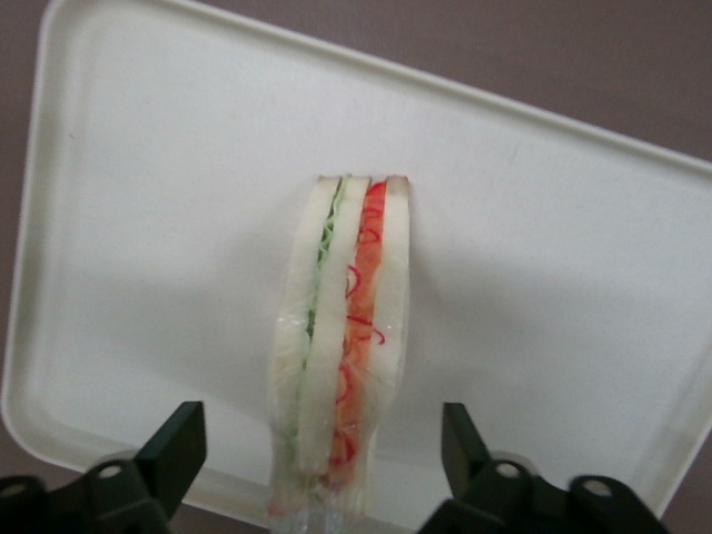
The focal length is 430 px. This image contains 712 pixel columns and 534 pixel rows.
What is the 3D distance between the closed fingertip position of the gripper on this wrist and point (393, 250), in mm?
69

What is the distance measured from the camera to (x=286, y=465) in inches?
6.24

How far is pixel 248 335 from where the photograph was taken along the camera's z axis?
0.796ft

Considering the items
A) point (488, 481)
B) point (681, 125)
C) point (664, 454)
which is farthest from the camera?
point (664, 454)

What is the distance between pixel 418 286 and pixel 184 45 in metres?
0.169

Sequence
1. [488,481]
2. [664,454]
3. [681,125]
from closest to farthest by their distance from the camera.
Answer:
1. [488,481]
2. [681,125]
3. [664,454]

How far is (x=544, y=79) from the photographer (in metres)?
0.206

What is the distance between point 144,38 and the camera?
8.35 inches

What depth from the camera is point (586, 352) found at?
0.764 feet

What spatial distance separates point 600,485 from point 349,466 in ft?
0.283

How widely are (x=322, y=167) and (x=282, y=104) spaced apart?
0.037 metres

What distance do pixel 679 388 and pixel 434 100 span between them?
7.99 inches

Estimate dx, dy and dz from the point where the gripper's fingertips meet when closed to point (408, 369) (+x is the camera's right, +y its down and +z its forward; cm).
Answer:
(4.0, 0.2, 7.7)

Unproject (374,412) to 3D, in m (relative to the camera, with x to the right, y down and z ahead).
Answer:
(0.006, 0.051, 0.158)

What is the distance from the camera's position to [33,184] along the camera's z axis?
0.228 meters

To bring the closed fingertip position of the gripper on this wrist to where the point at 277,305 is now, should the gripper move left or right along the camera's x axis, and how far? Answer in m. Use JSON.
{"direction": "left", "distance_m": 0.033}

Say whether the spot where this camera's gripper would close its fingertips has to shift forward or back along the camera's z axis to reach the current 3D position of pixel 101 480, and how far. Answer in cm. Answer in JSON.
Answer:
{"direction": "back", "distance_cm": 6.1}

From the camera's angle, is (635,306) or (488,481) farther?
(635,306)

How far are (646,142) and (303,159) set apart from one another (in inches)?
6.67

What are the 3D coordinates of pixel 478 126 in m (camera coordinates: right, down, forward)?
(0.059, -0.072, 0.212)

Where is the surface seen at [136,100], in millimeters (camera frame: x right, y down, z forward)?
(-114, -88, 219)

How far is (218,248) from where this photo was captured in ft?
0.764

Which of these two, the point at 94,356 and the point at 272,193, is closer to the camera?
the point at 272,193

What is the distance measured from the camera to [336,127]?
0.216 meters

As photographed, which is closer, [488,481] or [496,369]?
[488,481]

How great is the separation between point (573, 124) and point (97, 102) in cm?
23.9

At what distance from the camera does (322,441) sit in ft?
0.507
